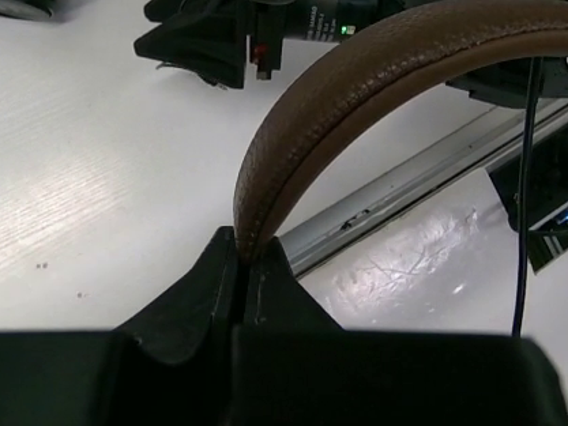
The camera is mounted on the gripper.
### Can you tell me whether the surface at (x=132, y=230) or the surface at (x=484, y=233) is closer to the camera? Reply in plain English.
The surface at (x=132, y=230).

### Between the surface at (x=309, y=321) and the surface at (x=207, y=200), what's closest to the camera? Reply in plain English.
That's the surface at (x=309, y=321).

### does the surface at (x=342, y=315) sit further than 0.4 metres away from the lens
yes

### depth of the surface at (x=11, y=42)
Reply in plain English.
Close to 0.444 metres.

